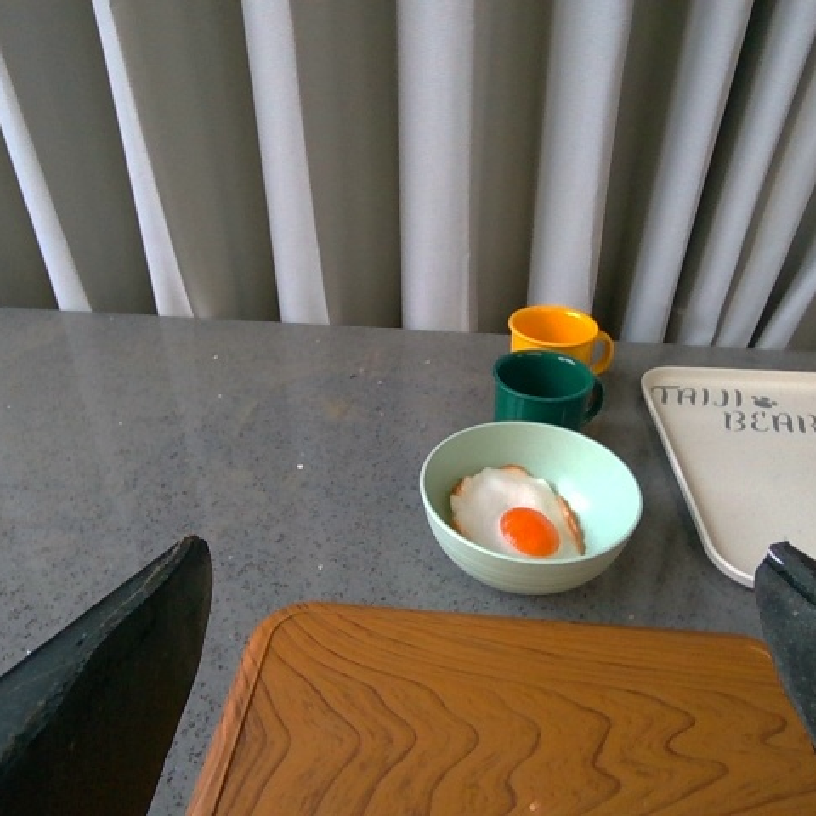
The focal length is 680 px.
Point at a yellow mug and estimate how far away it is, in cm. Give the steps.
Position in the image: (563, 330)
Opposite edges: (509, 320), (612, 348)
Span in pixels = sqrt((612 - 509)**2 + (348 - 320)**2) = 107 px
Real span ~ 9.4 cm
Depth = focal length * real span / span in pixels = 680 * 9.4 / 107 = 59.7 cm
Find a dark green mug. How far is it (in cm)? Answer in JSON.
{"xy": [529, 398], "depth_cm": 47.0}
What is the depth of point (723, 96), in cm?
54.6
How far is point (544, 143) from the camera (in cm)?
60.3
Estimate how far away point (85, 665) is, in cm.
7.0
